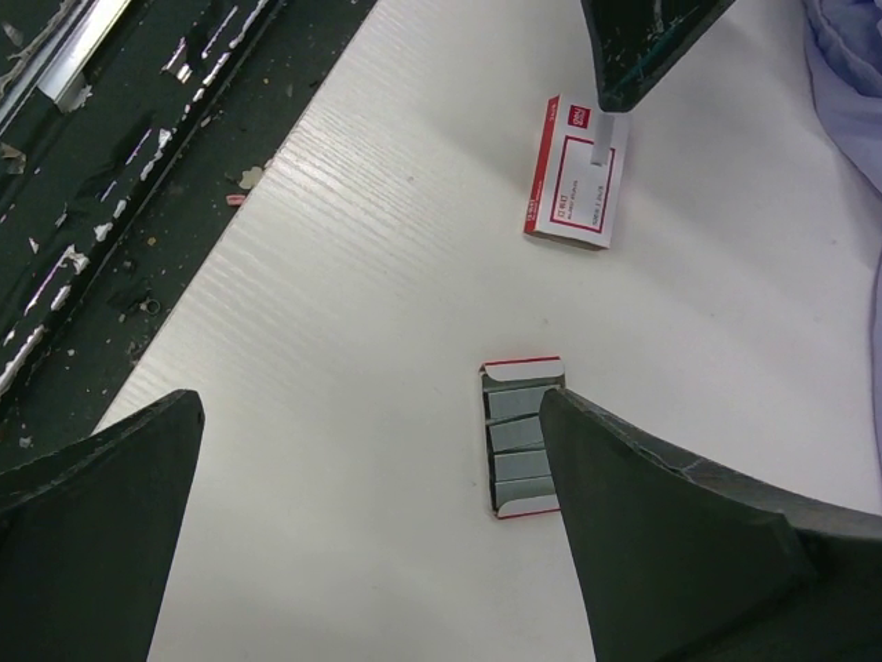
how much further forward from the jaw tips to the red-and-white box at [575, 185]
Answer in centimetres. Roughly is fine. Don't use digits.
Fifteen centimetres.
Left or right: where is the red-and-white box at [575, 185] relative to the jaws?
Right.
